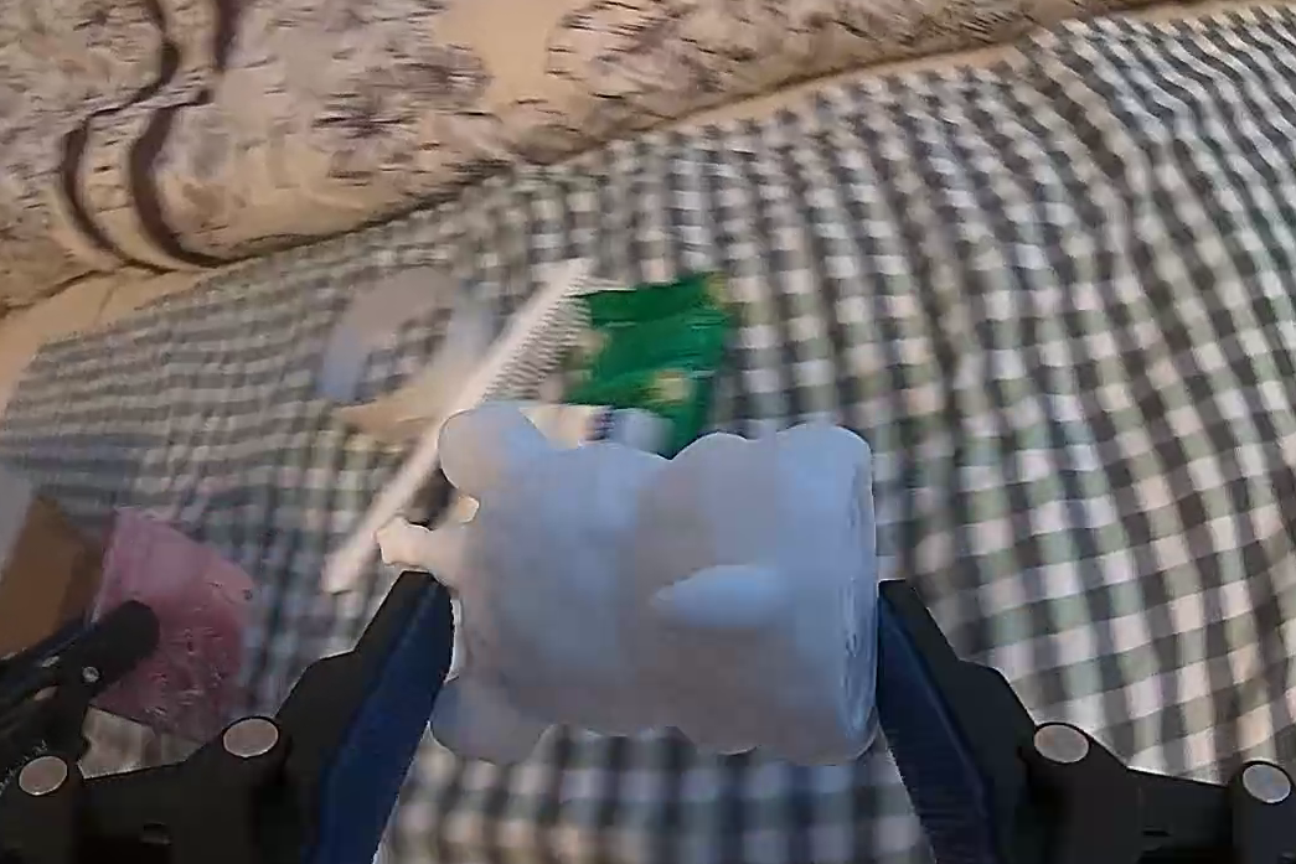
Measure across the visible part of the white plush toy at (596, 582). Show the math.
Actual size ≈ 6.2 cm
Endpoints: (444, 582), (877, 584)
Size in the image = √((877 − 444)² + (584 − 582)²) = 433 px
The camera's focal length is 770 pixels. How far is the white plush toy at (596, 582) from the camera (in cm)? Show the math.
Depth = focal length × actual size ÷ size in the image = 770 × 6.2 ÷ 433 = 11.0 cm
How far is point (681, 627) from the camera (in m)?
0.096
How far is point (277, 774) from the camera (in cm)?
6.7
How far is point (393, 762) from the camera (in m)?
0.085
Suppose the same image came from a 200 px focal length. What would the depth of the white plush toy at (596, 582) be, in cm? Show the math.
Depth = focal length × actual size ÷ size in the image = 200 × 6.2 ÷ 433 = 2.9 cm
